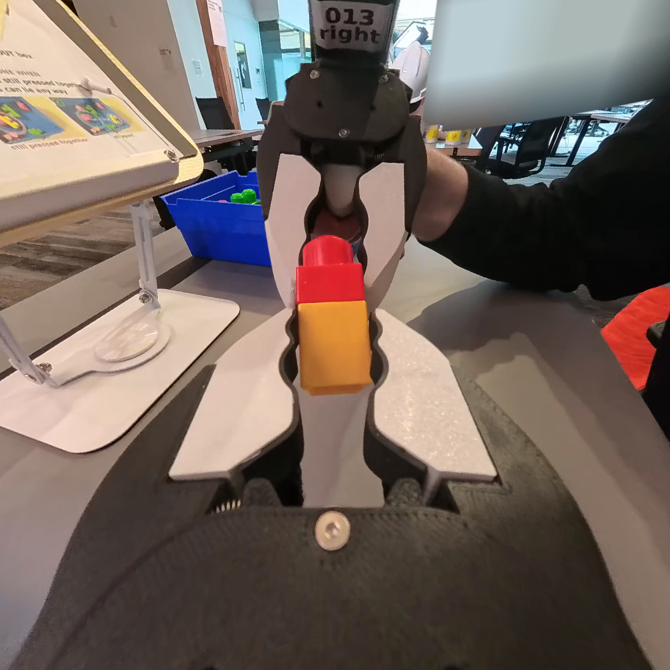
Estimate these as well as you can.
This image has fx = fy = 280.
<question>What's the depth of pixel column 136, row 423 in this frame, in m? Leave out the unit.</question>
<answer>0.248</answer>
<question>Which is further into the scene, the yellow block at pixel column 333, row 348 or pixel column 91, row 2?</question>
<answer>pixel column 91, row 2</answer>
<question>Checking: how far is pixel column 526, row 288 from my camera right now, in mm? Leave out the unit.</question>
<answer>397</answer>
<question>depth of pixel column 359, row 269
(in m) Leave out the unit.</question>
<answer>0.134</answer>
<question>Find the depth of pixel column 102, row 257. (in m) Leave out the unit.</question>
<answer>2.330</answer>
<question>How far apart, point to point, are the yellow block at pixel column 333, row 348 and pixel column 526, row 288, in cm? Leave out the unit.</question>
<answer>39.1</answer>
